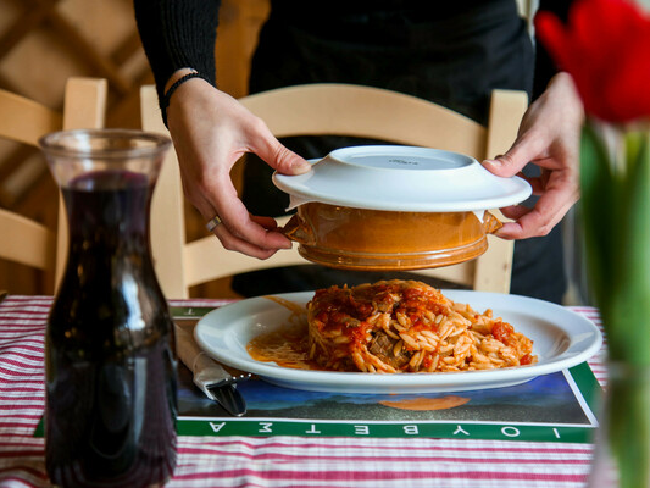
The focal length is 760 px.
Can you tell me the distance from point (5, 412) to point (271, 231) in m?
0.31

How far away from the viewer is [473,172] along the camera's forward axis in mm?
669

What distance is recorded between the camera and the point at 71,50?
2442 millimetres

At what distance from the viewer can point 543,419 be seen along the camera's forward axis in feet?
1.96

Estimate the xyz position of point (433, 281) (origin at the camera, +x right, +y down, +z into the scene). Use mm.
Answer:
(182, 62, 1269)

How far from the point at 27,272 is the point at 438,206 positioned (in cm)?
223

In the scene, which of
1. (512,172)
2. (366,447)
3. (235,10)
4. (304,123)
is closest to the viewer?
(366,447)

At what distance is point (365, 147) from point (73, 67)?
6.42 feet

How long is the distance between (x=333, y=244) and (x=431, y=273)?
46 centimetres

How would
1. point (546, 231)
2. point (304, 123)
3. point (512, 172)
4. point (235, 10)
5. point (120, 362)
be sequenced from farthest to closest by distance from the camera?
point (235, 10)
point (304, 123)
point (546, 231)
point (512, 172)
point (120, 362)

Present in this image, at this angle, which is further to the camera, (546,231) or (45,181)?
(45,181)

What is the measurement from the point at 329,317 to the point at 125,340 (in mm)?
273

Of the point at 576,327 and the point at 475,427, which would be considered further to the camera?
the point at 576,327

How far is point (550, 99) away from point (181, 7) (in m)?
0.46

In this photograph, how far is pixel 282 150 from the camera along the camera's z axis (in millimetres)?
705

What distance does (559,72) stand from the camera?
912mm

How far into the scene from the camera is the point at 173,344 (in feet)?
1.63

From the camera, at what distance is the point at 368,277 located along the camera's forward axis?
48.9 inches

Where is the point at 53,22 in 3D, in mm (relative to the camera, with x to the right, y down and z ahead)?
(-833, -679, 2351)

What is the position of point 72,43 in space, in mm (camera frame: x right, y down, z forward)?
(-788, -627, 2395)

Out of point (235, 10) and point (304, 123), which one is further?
point (235, 10)

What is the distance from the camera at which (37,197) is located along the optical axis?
8.22ft

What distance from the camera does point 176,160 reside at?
43.3 inches
